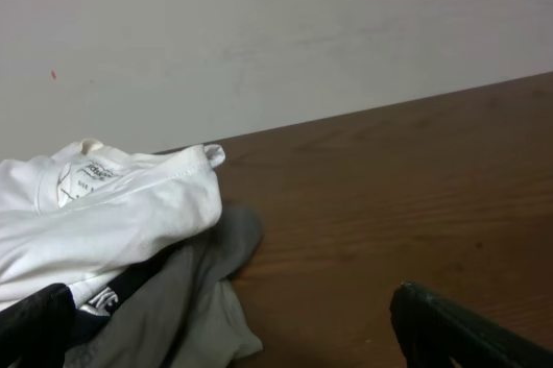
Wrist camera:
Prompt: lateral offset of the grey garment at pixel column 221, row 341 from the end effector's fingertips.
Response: To line the gripper up with the grey garment at pixel column 221, row 341, it needs to move 0.8 cm to the left.

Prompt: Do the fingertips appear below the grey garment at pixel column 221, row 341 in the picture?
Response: No.

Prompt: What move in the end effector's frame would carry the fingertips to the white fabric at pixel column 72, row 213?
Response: Using the gripper's own axes, the move from the fingertips to the white fabric at pixel column 72, row 213 is 11.4 cm to the left, 5.4 cm down and 13.4 cm forward.

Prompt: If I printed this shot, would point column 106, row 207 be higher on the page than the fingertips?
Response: Yes.

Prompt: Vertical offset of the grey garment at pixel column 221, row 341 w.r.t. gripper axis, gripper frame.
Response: In the wrist camera image, the vertical offset of the grey garment at pixel column 221, row 341 from the gripper's pointing line is 14.0 cm down.

